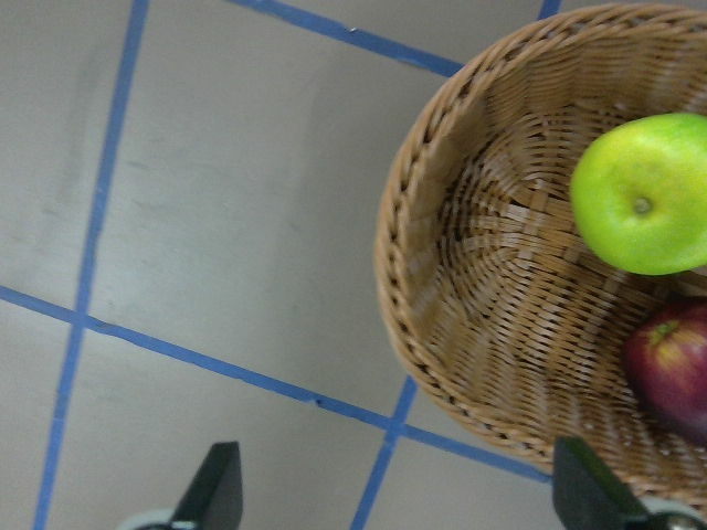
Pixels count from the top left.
Question: In the wrist camera image, what side-to-side and up-down translation aligns the tool tip with the apple at column 639, row 177? No need to be exact. Write numbers in words.
Answer: Right by twelve centimetres and up by nine centimetres.

Question: If the end effector travels 17 centimetres straight along where it's pointed, does it stop short of the apple at column 639, row 177? Write 1 for yes and 0 for no.
Answer: 0

